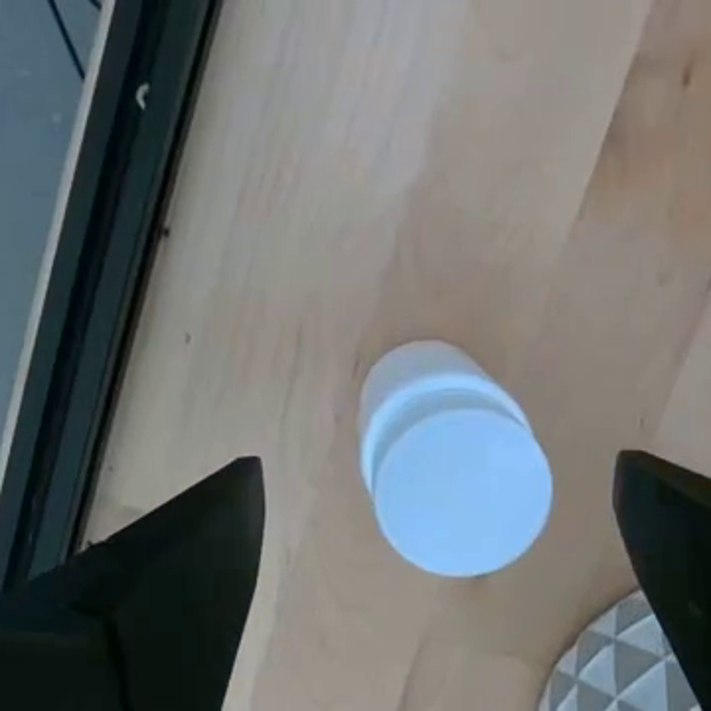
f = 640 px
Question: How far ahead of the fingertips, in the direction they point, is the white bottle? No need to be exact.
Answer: The axial distance from the jaws to the white bottle is 1 cm.

